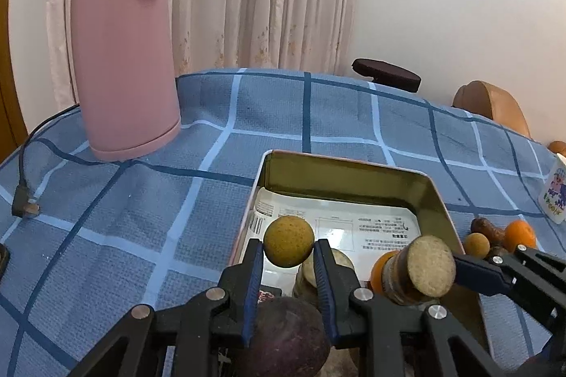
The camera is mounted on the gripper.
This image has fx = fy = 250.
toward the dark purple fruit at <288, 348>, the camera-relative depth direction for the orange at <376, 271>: closer
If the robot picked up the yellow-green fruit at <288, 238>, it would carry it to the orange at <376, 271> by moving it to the right in the frame.
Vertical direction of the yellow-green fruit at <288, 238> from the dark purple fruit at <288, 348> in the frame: up
